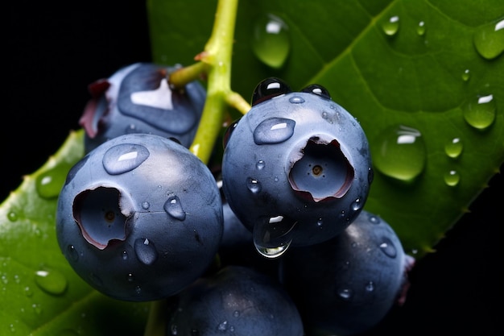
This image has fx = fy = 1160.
(1) Does the ripe blueberry at [295, 167] stretch wider than 3 cm? Write 1 for yes and 0 for no.
Solution: 0
(2) Seen from the camera, which is farther off, the dew drop on leaf at [399, 153] or the ripe blueberry at [295, 167]?
Solution: The more distant is the dew drop on leaf.
(3) How far off is the dew drop on leaf at [399, 153] from the ripe blueberry at [295, 167]? Roughly is fine.
Solution: Around 3 cm.
